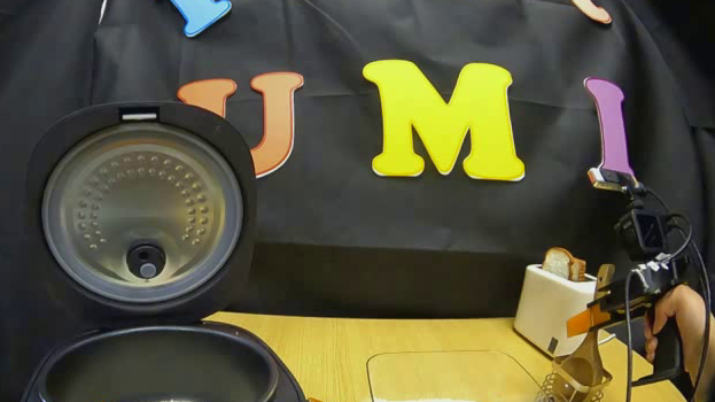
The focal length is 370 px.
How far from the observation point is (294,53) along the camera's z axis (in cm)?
79.6

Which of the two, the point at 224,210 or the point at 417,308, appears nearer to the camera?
the point at 224,210

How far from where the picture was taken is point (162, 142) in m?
0.28

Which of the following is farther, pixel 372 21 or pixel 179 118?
pixel 372 21

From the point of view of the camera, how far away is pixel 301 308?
783 millimetres

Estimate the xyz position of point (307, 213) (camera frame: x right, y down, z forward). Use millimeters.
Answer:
(-107, 29, 767)

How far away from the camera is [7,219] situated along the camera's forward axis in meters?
0.56

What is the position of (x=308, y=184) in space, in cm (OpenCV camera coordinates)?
(-10.3, -3.9, 77.0)

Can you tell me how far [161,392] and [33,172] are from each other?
274 mm

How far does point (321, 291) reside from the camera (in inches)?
30.50

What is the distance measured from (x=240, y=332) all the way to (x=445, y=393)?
1.078 feet

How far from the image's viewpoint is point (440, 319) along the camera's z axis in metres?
0.77

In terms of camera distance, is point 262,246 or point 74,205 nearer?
point 74,205

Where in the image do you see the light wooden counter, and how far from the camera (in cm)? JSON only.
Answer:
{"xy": [327, 346], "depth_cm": 60.4}

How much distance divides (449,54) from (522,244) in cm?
45.9

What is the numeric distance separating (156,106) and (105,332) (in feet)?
0.79

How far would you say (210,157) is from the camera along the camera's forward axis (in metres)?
0.30

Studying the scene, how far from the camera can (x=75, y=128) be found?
0.748 feet
